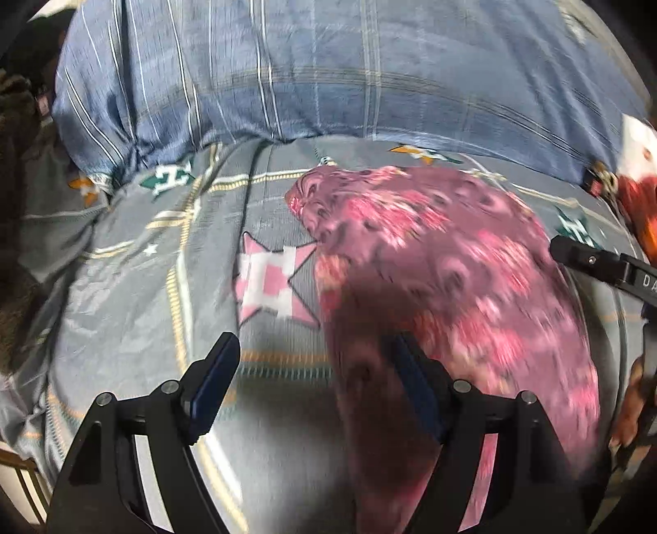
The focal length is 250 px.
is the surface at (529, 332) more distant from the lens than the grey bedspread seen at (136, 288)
no

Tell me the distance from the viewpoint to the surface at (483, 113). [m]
Around 0.245m.

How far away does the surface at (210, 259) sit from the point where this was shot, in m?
0.192m.

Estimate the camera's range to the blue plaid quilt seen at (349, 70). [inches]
Roughly 9.5in from the viewpoint.

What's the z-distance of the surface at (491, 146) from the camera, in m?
Roughly 0.269m from the viewpoint.

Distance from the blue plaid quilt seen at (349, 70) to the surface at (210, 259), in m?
0.275m or so.

